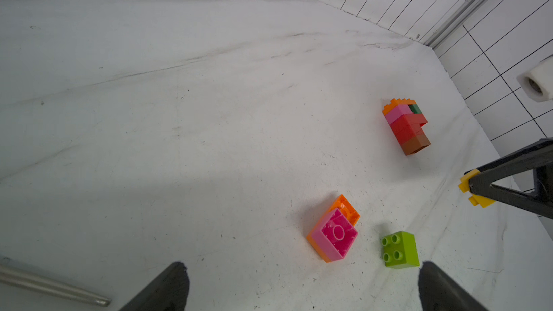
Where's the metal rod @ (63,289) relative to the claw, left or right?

left

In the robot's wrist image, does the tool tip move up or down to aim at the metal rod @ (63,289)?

down

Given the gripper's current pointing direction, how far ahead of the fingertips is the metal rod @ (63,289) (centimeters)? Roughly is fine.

2

